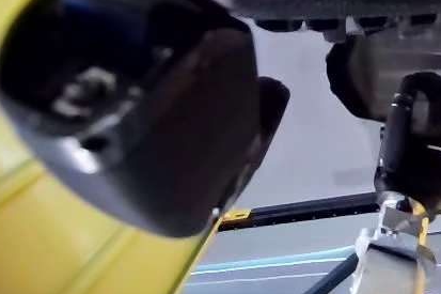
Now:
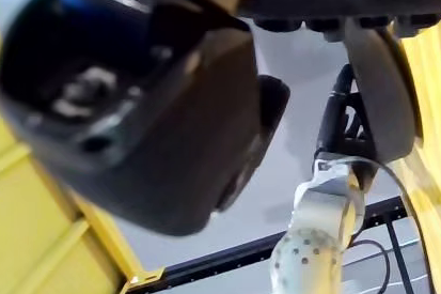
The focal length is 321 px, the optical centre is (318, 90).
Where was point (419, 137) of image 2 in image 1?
out of view
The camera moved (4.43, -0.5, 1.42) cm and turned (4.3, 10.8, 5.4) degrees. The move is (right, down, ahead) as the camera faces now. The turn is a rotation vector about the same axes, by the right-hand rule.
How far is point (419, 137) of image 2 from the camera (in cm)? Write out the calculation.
In image 1: out of view, so can't triangulate
Estimated depth ~ 28.2 cm
